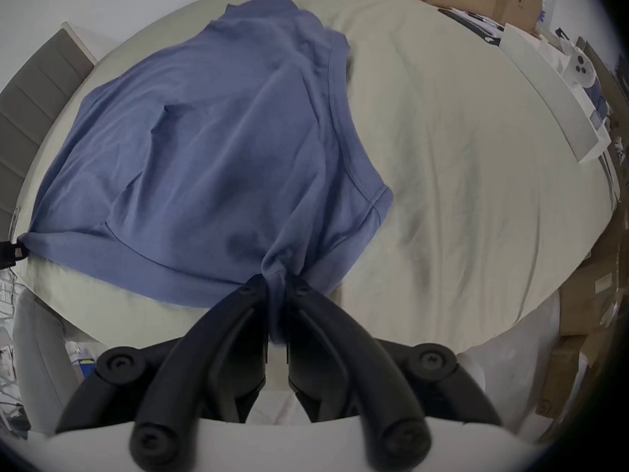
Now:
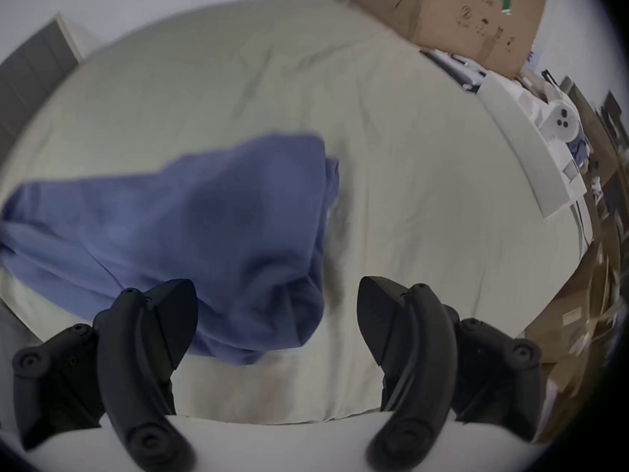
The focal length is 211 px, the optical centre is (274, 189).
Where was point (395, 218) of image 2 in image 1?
[453, 144]
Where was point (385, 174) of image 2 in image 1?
[434, 106]
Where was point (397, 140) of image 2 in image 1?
[438, 79]
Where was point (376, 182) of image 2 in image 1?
[429, 113]
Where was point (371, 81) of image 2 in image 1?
[401, 33]
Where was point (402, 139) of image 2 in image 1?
[442, 78]
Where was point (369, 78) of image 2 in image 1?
[399, 31]
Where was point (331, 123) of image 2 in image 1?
[374, 66]
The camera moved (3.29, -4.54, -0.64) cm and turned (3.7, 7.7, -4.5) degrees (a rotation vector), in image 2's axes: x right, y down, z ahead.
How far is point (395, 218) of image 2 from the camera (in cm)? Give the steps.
In image 1: (453, 144)
Lens distortion: too large to triangulate
Estimated depth ≈ 17.3 cm
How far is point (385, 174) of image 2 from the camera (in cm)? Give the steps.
In image 1: (434, 106)
Lens distortion: too large to triangulate
Estimated depth ≈ 19.7 cm
